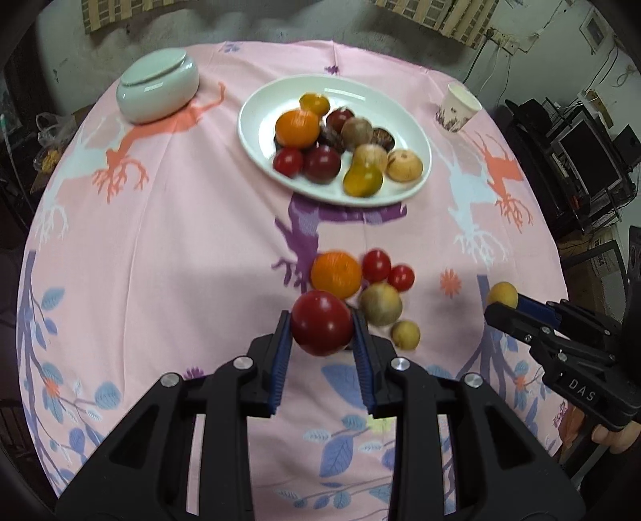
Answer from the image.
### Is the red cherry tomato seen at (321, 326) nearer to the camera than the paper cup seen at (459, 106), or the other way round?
red cherry tomato

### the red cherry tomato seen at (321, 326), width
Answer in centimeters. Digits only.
2.8

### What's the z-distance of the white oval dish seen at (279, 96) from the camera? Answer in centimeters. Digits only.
29.9

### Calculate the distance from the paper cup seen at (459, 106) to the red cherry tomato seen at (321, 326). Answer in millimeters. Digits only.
416

